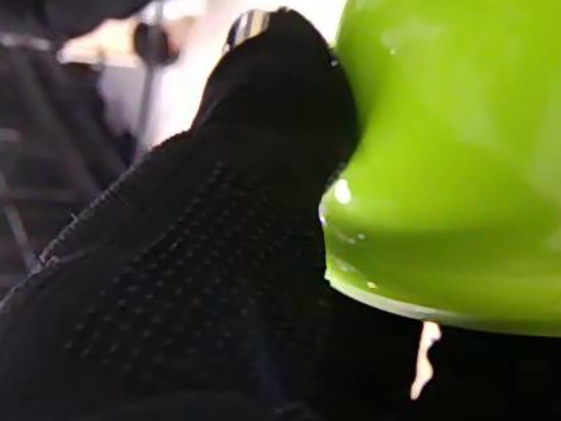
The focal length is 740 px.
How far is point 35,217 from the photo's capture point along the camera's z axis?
4.269 metres

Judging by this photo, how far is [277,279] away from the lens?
77 mm

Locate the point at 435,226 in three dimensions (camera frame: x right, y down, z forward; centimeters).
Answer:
(2.1, 0.2, 10.0)

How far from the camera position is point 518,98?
0.088 meters

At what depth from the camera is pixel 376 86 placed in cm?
10.3

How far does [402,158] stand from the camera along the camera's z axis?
0.101 m

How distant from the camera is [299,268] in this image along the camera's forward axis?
80 mm

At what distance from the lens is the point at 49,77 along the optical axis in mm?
5216

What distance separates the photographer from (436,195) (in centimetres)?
9.9

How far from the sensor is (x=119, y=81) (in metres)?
4.982
